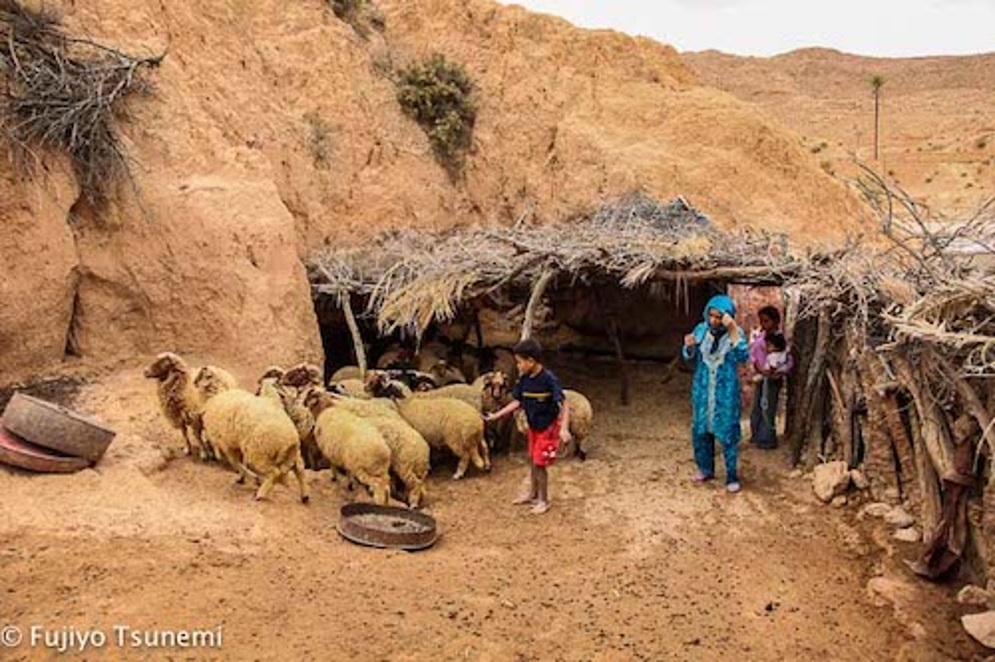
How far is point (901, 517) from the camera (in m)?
6.918
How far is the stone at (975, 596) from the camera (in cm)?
561.7
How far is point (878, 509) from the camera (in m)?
7.164
